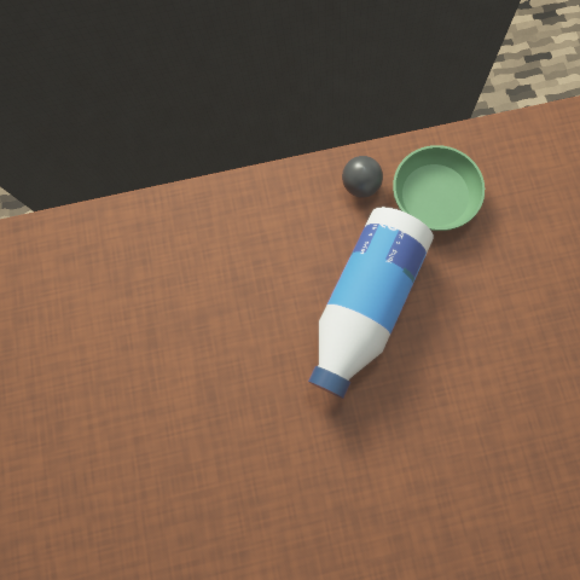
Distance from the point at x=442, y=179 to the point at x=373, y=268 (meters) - 0.128 m
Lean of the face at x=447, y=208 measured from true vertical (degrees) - 90 deg
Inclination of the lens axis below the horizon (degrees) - 75 deg
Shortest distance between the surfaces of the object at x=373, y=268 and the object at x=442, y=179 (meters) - 0.009 m
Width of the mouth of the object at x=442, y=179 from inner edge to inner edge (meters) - 0.074 m
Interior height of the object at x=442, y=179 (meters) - 0.016 m
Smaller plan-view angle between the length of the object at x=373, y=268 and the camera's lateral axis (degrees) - 64 deg
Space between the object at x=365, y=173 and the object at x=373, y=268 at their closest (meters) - 0.021 m
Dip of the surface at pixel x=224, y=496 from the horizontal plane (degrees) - 0 deg
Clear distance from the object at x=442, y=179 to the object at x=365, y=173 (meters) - 0.009 m
